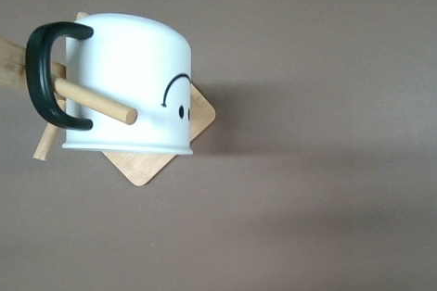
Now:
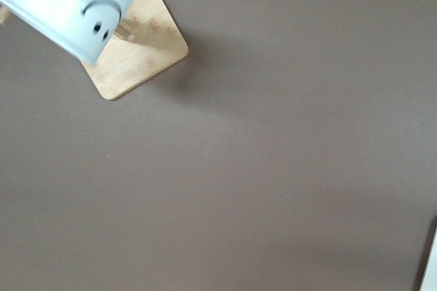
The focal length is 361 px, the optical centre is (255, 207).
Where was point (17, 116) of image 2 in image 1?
[44, 224]
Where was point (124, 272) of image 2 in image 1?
out of view
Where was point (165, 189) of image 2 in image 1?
[221, 264]
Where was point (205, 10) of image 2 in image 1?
[224, 66]
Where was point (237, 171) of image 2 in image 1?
[294, 227]
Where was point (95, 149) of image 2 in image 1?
[136, 240]
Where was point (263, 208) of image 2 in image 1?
[329, 258]
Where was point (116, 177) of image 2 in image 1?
[165, 263]
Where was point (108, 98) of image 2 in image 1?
[140, 184]
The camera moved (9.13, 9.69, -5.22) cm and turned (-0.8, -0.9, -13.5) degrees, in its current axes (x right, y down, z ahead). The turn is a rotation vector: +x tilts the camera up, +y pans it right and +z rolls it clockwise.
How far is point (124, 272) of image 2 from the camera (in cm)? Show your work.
Match in image 1: out of view, so can't triangulate
Depth ~ 64.1 cm
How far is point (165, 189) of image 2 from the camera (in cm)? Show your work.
Match in image 1: (221, 264)
Lens distortion: small
Corrected for the turn = (221, 264) rotated by (0.8, 0.9, 13.5) degrees = (215, 250)
Shift in y = 250 - 189 = 61 px
Pixels from centre = 250 - 207 = 43 px
Depth = (focal length * move down - pixels from centre * move ahead) / shift = (361 * 9.69 - 43 * (-5.22)) / 61 = (3498.09 - (-224.46)) / 61 = 3722.55 / 61 = 61.0 cm
